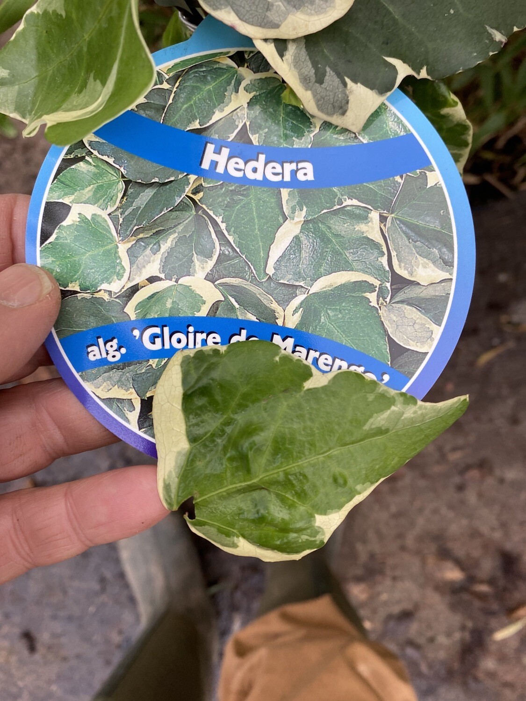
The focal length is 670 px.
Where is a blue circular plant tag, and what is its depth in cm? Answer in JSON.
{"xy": [248, 235], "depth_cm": 16.0}
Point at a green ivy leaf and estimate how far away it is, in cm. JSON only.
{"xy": [279, 444], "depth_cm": 14.9}
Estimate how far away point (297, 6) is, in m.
0.133
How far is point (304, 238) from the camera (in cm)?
16.0
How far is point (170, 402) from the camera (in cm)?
15.3
